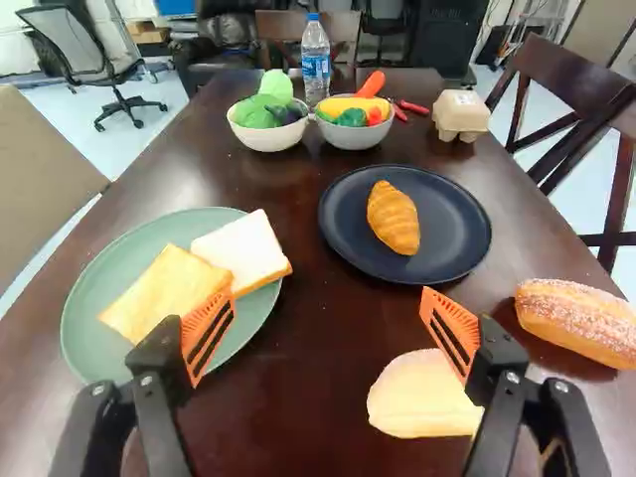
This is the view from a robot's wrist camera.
Q1. How broad is the croissant? Answer in m.
A1. 0.099m

Q2. In three-dimensional space, how far apart are the croissant and the sugared bread roll at <581, 323>? Answer in m.
A2. 0.216m

Q3. Tell me: the tabletop or the sliced bread, which is nearer the camera?
A3. the tabletop

